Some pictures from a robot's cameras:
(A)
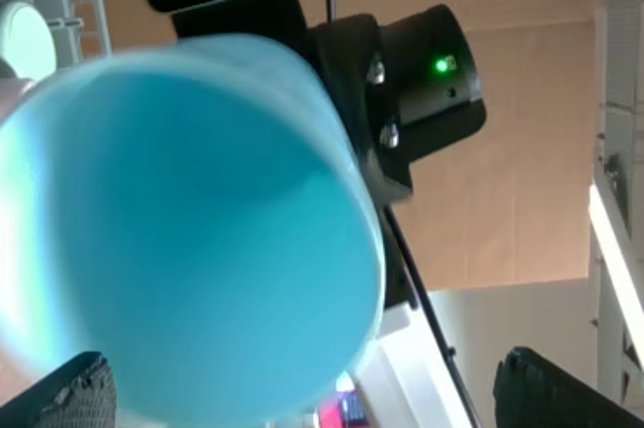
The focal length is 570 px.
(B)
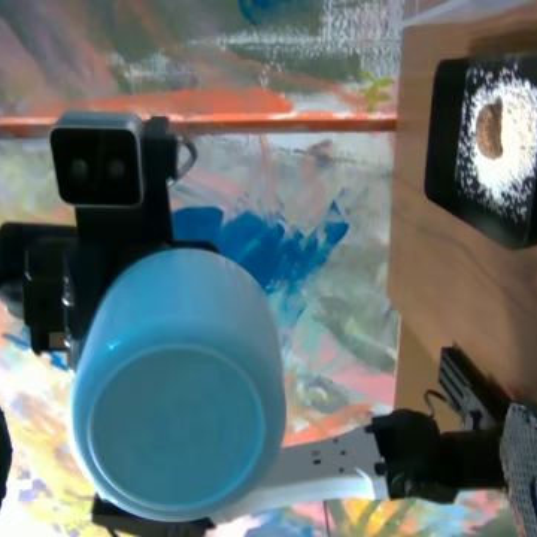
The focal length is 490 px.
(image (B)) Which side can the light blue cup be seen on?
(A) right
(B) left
(B)
